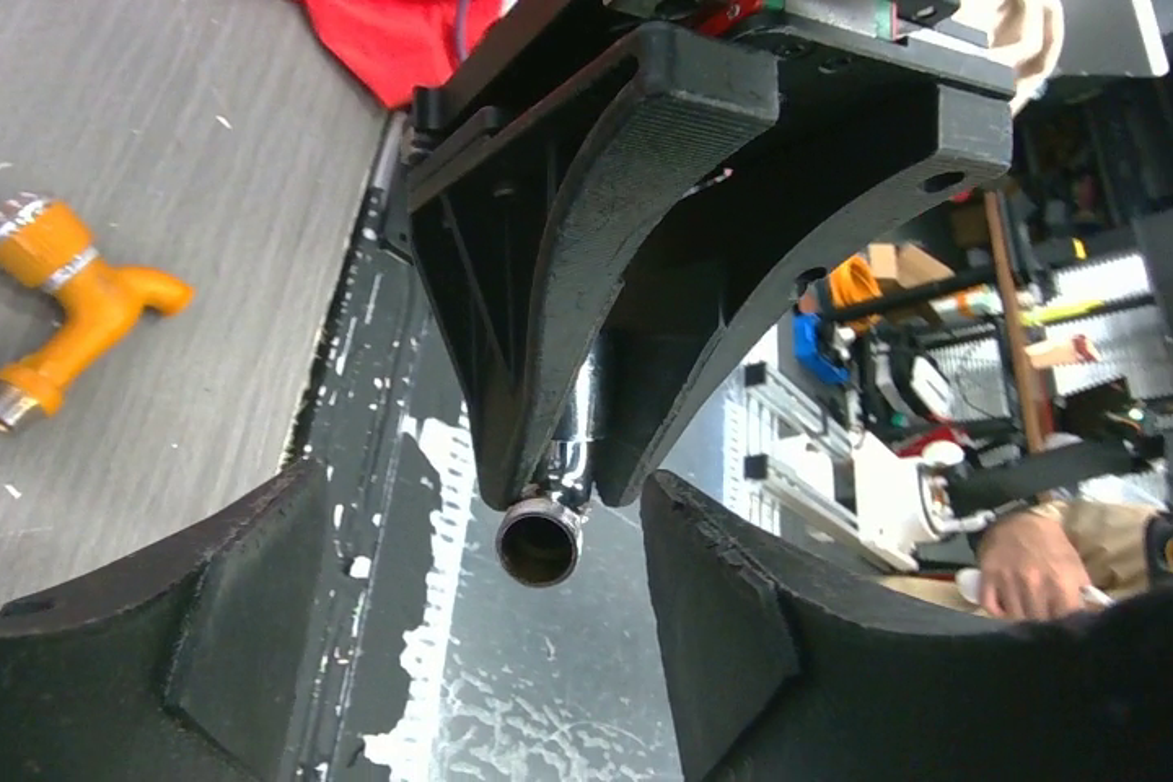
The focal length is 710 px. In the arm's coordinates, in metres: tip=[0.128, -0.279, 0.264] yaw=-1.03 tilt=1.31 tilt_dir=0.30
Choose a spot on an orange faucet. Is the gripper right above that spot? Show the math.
Orange faucet: pixel (38, 237)
Where the gripper would land: (126, 570)
Error right in the image ≈ -0.069 m
Error up in the image ≈ 0.130 m
Image right, in the arm's axes = (cos(yaw), sin(yaw)) = (cos(-1.03), sin(-1.03)) = (0.515, -0.857)
Image up, in the arm's axes = (-sin(yaw), cos(yaw)) = (0.857, 0.515)
Move = error right · image right + error up · image up = -0.069 · (0.515, -0.857) + 0.130 · (0.857, 0.515) = (0.076, 0.126) m
New position = tip + move = (0.128, -0.279) + (0.076, 0.126) = (0.204, -0.153) m
Distance to move = √(0.076² + 0.126²) = 0.147 m
Lined up (within 0.02 m)? 0.147 ≥ 0.02, so no
